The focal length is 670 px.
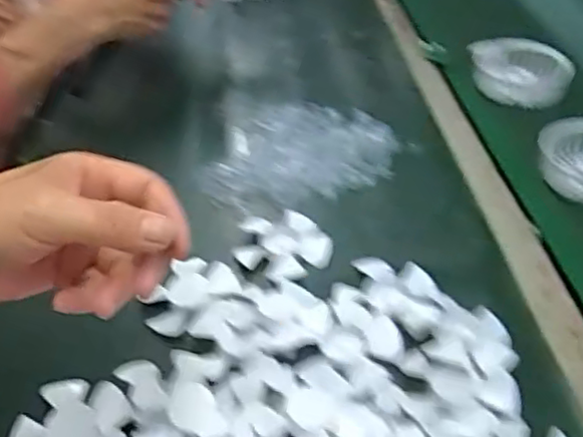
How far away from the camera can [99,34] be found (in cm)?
65.7

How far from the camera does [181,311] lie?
478mm

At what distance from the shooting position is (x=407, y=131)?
25.27 inches

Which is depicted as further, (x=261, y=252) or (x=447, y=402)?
(x=261, y=252)

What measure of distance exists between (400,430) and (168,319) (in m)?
0.18

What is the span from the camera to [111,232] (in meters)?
0.30

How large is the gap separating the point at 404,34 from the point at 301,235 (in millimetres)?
380

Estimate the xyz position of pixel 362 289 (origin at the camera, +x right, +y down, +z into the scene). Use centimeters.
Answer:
(5.2, 5.2, 49.3)

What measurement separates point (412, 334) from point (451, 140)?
25.1cm

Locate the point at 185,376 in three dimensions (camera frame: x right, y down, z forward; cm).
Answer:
(-6.6, 9.8, 41.1)

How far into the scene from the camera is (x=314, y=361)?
440 mm

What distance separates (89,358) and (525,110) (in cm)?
50.0

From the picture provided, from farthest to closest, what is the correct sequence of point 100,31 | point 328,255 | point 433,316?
point 100,31
point 328,255
point 433,316

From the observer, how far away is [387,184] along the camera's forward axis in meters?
0.59

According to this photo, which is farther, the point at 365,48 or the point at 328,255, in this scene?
the point at 365,48

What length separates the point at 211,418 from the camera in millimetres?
394

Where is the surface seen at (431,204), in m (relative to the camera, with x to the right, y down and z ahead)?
(0.117, -0.011, 0.565)

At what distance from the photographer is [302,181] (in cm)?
58.8

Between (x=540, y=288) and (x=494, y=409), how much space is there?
0.407ft

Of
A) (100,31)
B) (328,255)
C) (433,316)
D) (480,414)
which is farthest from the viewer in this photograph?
(100,31)

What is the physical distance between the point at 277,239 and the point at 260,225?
0.072 feet

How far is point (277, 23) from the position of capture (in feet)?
2.81

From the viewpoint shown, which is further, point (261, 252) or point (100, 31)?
point (100, 31)
